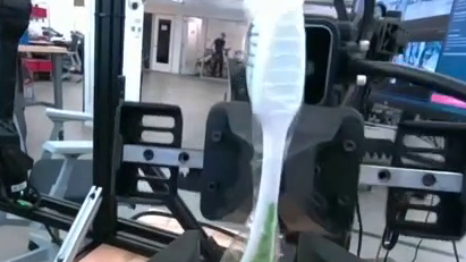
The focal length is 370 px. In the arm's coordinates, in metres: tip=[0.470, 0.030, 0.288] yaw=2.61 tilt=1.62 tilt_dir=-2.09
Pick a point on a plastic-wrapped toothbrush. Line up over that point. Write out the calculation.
Plastic-wrapped toothbrush: at (280, 91)
Spot straight below the gripper: (250, 244)
Error right in the picture ≈ 0.002 m
Error up in the picture ≈ 0.002 m
Picture right, in the arm's axes = (cos(yaw), sin(yaw)) = (cos(2.61), sin(2.61)) = (-0.862, 0.507)
Picture up, in the arm's axes = (-sin(yaw), cos(yaw)) = (-0.507, -0.862)
Move = error right × picture right + error up × picture up = 0.002 × (-0.862, 0.507) + 0.002 × (-0.507, -0.862) = (-0.003, -0.001) m
Target = tip + move = (0.470, 0.030) + (-0.003, -0.001) = (0.467, 0.029) m
Length of the move = √((-0.003)² + (-0.001)²) = 0.003 m
Lined up already (within 0.02 m)? 0.003 < 0.02, so yes
